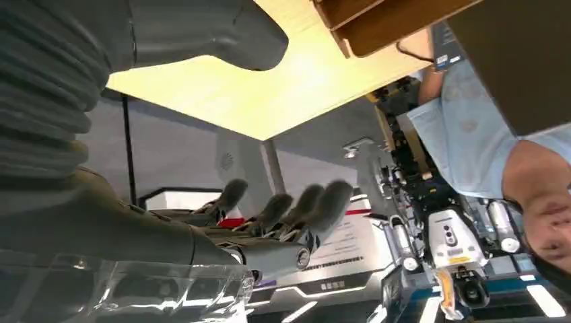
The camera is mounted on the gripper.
- By how much does the camera's distance to the spot at pixel column 541, row 212 exceed its distance to the spot at pixel column 342, row 21? [cm]
- 47.8cm
- By how much does the camera's distance to the spot at pixel column 508, row 227 exceed its distance to the spot at pixel column 543, row 185? [cm]
- 103.5cm
- By how much does the camera's distance to the spot at pixel column 468, row 209 exceed its distance to the spot at pixel column 491, row 184? [cm]
- 108.7cm
- Give me the depth of the spot at pixel column 534, row 161. [cm]
- 73.2cm
